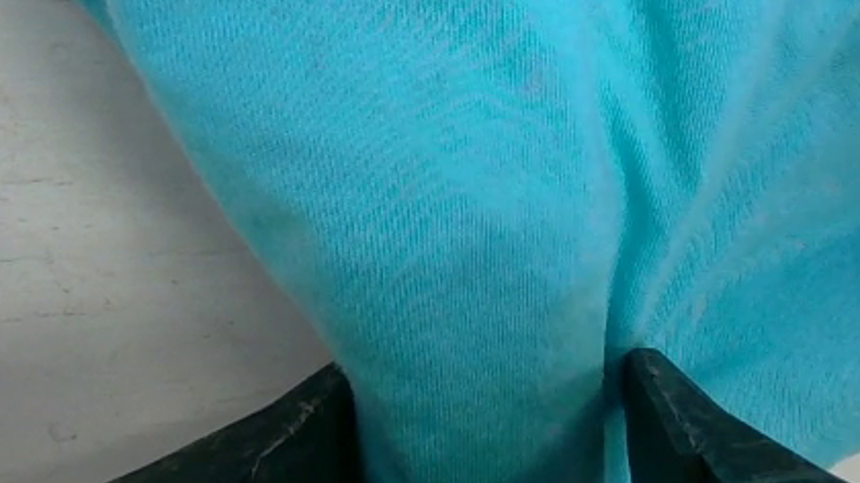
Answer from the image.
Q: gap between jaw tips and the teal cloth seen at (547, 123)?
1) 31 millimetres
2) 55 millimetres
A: 2) 55 millimetres
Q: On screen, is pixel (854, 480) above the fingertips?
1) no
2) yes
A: 1) no
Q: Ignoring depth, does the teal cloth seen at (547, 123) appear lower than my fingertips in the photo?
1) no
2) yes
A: 1) no
